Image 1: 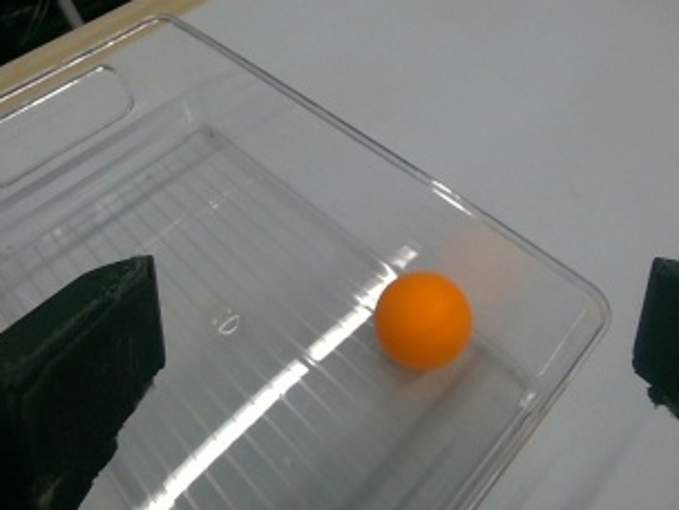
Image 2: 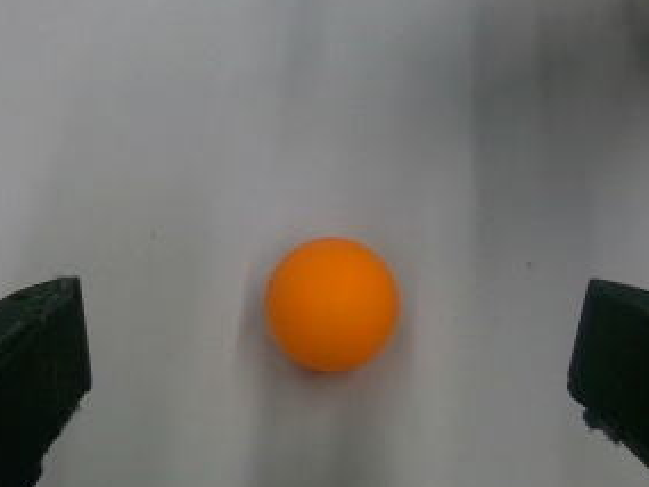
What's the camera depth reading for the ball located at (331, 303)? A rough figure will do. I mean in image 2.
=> The estimated depth of the ball located at (331, 303) from the camera is 5 inches.
